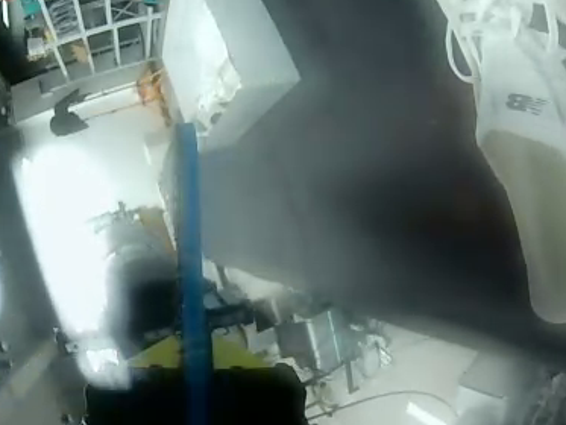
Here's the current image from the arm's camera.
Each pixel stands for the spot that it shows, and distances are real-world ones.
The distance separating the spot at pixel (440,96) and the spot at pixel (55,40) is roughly 435 centimetres.
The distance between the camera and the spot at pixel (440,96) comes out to 27 centimetres.
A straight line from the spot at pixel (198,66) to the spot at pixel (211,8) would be 15 centimetres long.
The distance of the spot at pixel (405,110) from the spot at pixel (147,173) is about 458 centimetres.
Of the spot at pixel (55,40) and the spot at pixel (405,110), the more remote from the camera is the spot at pixel (55,40).
